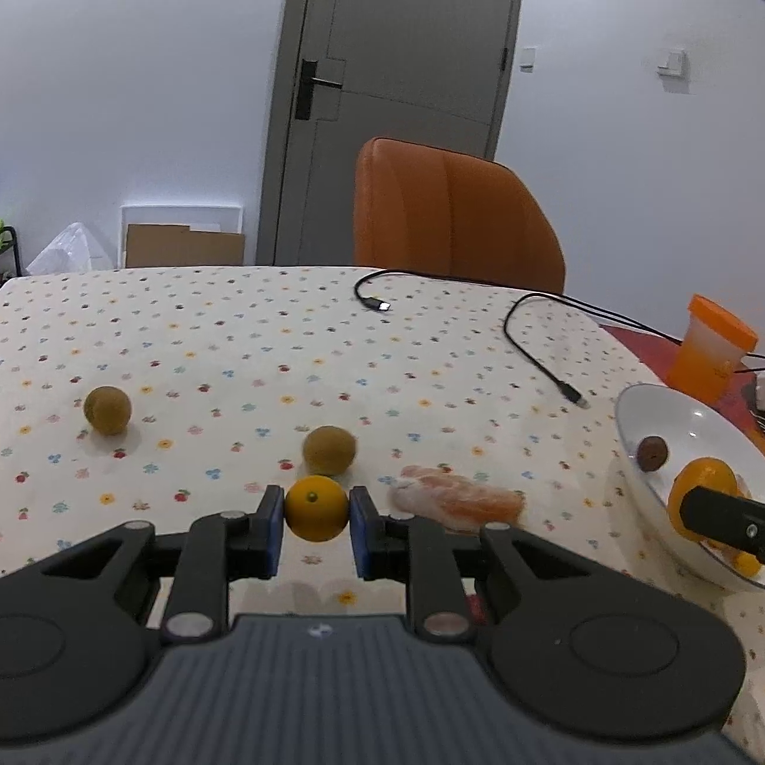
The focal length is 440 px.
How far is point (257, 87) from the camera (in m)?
1.242
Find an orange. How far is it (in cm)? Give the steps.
Pixel: (315, 503)
Edges: (316, 475), (316, 541)
Span in pixels = 541 - 475 = 66 px
Physical span ≈ 2.1 cm
Distance from the camera = focal length × physical span / span in pixels = 440 × 2.1 / 66 = 14.0 cm
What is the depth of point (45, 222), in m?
1.358
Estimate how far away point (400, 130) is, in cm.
139.2
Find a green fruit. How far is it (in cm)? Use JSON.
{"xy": [106, 407], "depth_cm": 21.3}
